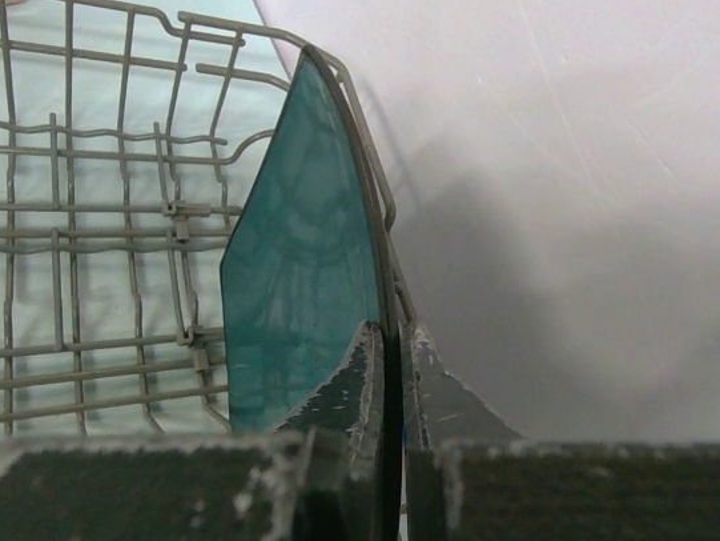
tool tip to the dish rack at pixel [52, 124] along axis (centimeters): 20.0
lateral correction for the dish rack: left
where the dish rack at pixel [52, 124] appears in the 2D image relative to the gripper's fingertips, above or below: above
